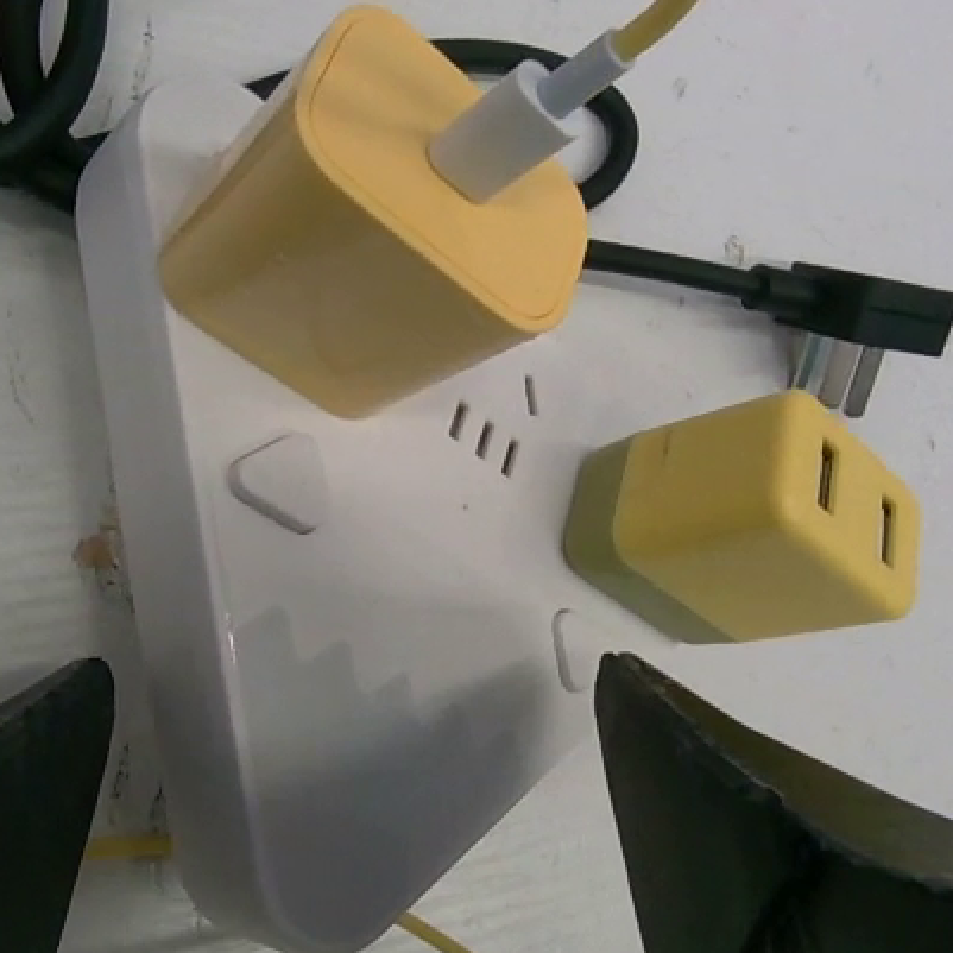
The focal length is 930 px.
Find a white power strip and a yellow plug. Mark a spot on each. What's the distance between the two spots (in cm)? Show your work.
White power strip: at (374, 638), depth: about 13.9 cm
Yellow plug: at (742, 521), depth: about 13.7 cm
Gap across the image: about 5.7 cm
Depth gap = 13.9 - 13.7 = 0.2 cm
Distance = sqrt(gap across the image^2 + depth gap^2) = sqrt(5.7^2 + 0.2^2) = 5.7 cm
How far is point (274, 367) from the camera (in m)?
0.132
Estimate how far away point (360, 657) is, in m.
0.137
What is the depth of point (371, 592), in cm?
13.9
